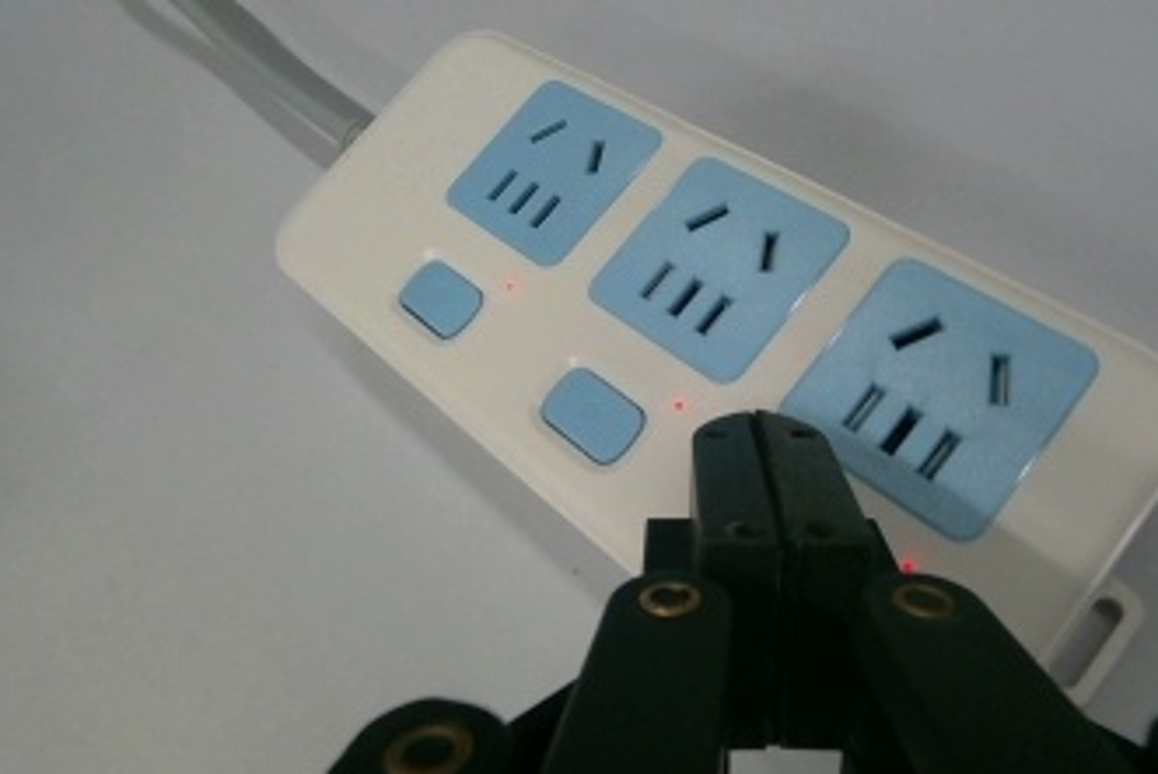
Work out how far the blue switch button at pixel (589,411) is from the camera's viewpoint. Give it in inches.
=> roughly 4.9 in
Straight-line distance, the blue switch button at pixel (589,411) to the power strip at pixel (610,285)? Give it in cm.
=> roughly 2.3 cm
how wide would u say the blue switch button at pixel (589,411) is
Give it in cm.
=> roughly 1.1 cm
